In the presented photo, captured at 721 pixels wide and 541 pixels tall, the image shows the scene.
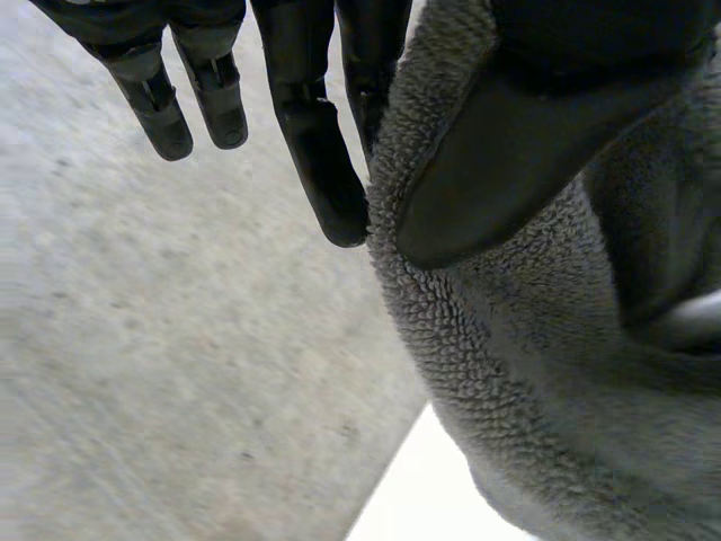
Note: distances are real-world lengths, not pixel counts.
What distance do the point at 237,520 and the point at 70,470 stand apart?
17.1 centimetres

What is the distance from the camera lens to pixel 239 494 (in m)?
0.482

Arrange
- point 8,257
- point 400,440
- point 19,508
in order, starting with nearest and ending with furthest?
point 19,508 < point 8,257 < point 400,440

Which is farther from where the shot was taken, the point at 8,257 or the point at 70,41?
the point at 70,41

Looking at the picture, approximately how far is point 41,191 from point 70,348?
206mm

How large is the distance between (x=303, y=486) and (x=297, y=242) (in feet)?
1.128

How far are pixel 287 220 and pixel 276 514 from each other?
41.0 centimetres

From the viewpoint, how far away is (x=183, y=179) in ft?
2.088

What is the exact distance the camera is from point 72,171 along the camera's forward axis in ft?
1.839

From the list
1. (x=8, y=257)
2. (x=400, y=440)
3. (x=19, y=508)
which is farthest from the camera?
(x=400, y=440)

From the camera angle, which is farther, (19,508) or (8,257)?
(8,257)

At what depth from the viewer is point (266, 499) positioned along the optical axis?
49.3cm

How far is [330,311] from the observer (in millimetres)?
656

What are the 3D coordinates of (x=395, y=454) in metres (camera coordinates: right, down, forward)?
(0.046, 0.244, 0.595)

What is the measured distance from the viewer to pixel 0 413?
0.415 meters

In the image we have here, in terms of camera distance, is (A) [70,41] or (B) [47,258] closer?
(B) [47,258]

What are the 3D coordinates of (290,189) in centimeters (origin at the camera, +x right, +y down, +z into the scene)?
(-11.8, -13.9, 73.0)

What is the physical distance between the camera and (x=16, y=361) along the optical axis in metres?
0.440

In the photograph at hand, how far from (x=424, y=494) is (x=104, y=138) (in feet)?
2.004

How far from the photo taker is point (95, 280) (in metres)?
0.512

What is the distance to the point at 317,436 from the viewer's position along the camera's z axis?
55.6 centimetres

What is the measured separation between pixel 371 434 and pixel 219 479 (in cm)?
20.4

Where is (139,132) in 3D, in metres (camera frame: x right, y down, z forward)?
(-0.322, -0.206, 0.636)
